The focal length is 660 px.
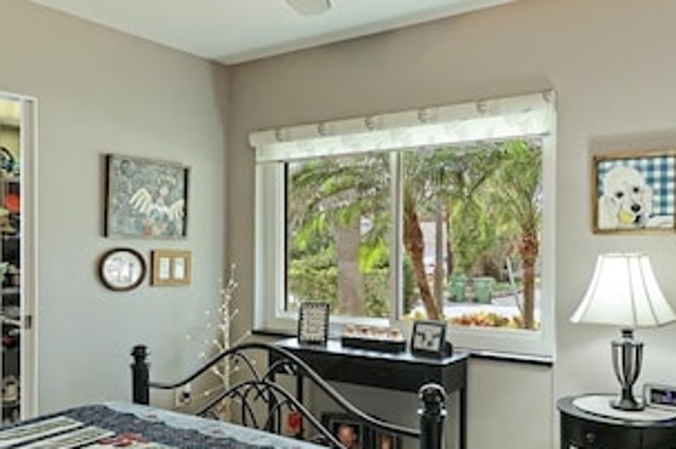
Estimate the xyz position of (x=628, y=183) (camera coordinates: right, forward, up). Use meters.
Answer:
(1.25, 2.84, 0.17)

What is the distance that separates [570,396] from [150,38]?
9.41 ft

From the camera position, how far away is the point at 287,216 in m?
4.10

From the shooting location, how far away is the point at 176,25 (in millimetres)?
3513

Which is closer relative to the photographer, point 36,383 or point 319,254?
point 36,383

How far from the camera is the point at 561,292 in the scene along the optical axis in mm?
2983

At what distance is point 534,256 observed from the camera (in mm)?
3172

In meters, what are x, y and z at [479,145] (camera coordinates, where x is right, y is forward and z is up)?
(0.72, 3.38, 0.40)

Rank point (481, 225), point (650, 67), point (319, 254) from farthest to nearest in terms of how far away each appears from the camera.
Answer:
1. point (319, 254)
2. point (481, 225)
3. point (650, 67)

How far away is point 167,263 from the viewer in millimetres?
3780

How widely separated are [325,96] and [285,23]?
0.51m

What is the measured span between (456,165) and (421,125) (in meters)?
0.28

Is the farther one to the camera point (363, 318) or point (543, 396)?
point (363, 318)

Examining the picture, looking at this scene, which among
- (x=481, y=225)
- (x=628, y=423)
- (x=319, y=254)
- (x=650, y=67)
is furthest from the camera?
(x=319, y=254)

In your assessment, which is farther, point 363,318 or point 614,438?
point 363,318

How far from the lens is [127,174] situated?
3589 mm

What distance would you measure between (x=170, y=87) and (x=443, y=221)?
5.76 ft

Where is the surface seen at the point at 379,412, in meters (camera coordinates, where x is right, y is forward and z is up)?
(0.23, 3.54, -1.03)

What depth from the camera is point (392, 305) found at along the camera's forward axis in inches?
142

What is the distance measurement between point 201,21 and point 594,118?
1.99 metres

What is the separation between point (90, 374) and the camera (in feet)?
11.1

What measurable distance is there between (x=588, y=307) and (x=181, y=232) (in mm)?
2337

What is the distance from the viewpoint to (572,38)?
3015 mm
